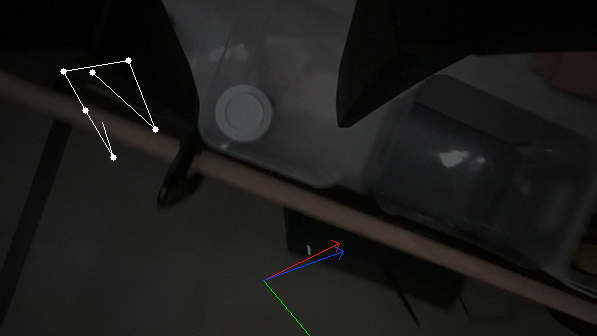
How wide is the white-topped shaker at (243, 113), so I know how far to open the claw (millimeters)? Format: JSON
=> {"result_mm": 44}
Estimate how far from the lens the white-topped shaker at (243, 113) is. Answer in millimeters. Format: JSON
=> {"result_mm": 238}
